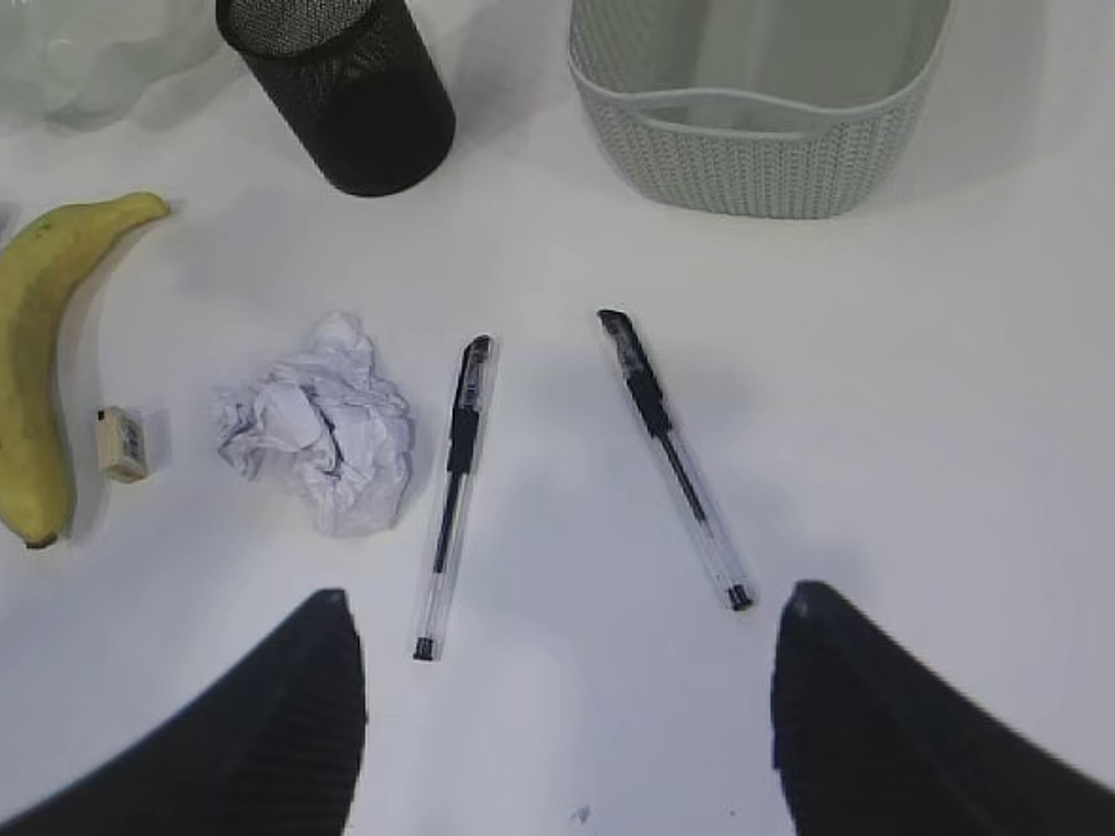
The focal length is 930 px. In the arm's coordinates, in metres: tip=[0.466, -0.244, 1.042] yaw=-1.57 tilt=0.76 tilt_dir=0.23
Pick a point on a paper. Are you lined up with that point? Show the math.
Paper: pixel (324, 424)
Where the gripper would land if lowered vertically: (689, 680)
Error right in the picture ≈ -0.151 m
Error up in the picture ≈ 0.109 m
Picture right, in the arm's axes = (cos(yaw), sin(yaw)) = (cos(-1.57), sin(-1.57)) = (0.001, -1.000)
Picture up, in the arm's axes = (-sin(yaw), cos(yaw)) = (1.000, 0.001)
Move = error right * picture right + error up * picture up = -0.151 * (0.001, -1.000) + 0.109 * (1.000, 0.001) = (0.109, 0.151) m
Target = tip + move = (0.466, -0.244) + (0.109, 0.151) = (0.575, -0.093) m
Distance to move = sqrt(0.109^2 + 0.151^2) = 0.186 m
Lined up (within 0.02 m)? 0.186 >= 0.02, so no
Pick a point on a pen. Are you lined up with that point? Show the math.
Pen: pixel (720, 558)
Where the gripper would land if lowered vertically: (689, 680)
Error right in the picture ≈ 0.015 m
Error up in the picture ≈ 0.048 m
Picture right, in the arm's axes = (cos(yaw), sin(yaw)) = (cos(-1.57), sin(-1.57)) = (0.001, -1.000)
Picture up, in the arm's axes = (-sin(yaw), cos(yaw)) = (1.000, 0.001)
Move = error right * picture right + error up * picture up = 0.015 * (0.001, -1.000) + 0.048 * (1.000, 0.001) = (0.048, -0.015) m
Target = tip + move = (0.466, -0.244) + (0.048, -0.015) = (0.514, -0.259) m
Distance to move = sqrt(0.048^2 + (-0.015)^2) = 0.050 m
Lined up (within 0.02 m)? 0.050 >= 0.02, so no
